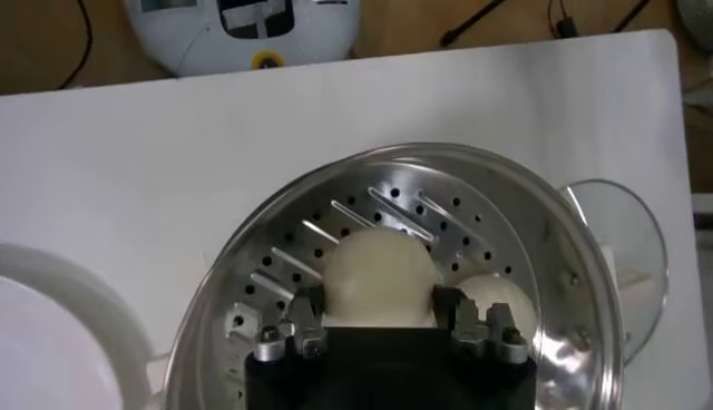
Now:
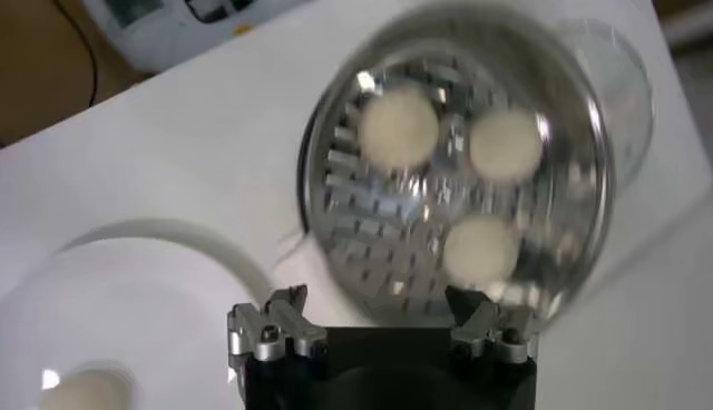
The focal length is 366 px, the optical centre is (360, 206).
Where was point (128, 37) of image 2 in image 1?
[148, 22]
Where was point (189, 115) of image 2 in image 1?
[135, 143]
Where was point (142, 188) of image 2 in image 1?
[38, 210]
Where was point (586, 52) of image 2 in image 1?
[609, 210]
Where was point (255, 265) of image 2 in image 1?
[147, 344]
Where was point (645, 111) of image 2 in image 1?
[654, 292]
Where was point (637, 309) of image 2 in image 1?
out of view
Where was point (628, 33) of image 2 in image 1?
[657, 204]
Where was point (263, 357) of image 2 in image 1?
on the gripper
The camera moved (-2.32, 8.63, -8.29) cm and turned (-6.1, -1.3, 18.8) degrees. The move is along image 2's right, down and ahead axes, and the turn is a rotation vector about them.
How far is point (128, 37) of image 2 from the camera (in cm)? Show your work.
Same point in image 1: (148, 22)
Lens distortion: small
Without the rotation = (148, 22) rotated by (6.1, 1.3, -18.8) degrees = (93, 56)
Shift in x = 93 - 128 = -35 px
Pixels from centre = 93 - 360 = -267 px
Depth = (focal length * move right - pixels from centre * move ahead) / shift = (366 * (-2.32) - (-267) * (-8.29)) / (-35) = (-849.12 - 2213.43) / (-35) = -3062.55 / (-35) = 87.5 cm
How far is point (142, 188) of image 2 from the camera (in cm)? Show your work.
Same point in image 1: (38, 210)
Lens distortion: small
Without the rotation = (38, 210) rotated by (6.1, 1.3, -18.8) degrees = (67, 271)
Shift in y = 271 - 188 = 83 px
Pixels from centre = 271 - 206 = 65 px
Depth = (focal length * move down - pixels from centre * move ahead) / shift = (366 * 8.63 - 65 * (-8.29)) / 83 = (3158.58 - (-538.85)) / 83 = 3697.43 / 83 = 44.5 cm
